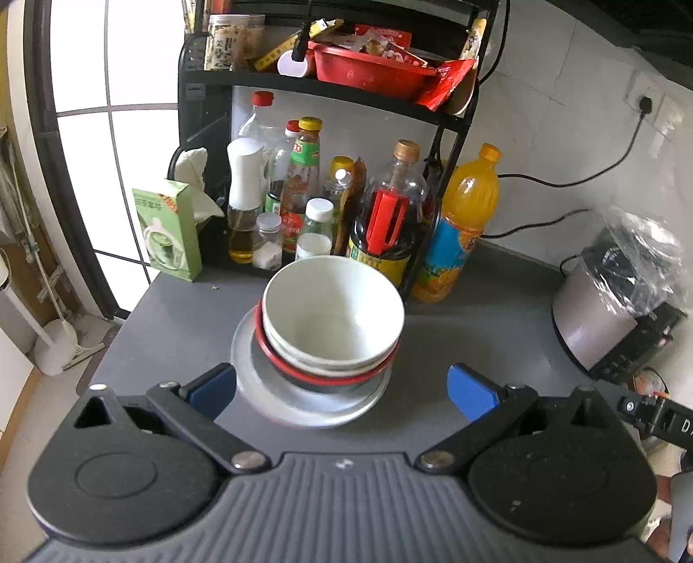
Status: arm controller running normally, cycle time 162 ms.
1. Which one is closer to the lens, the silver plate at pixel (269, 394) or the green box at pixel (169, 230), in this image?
silver plate
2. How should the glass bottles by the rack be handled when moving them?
Gently, keeping them upright
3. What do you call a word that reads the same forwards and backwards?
A word that reads the same both ways is called a palindrome.
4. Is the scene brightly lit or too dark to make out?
Brightly lit
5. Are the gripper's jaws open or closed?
Open
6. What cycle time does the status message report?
The reported cycle time is 162 ms.
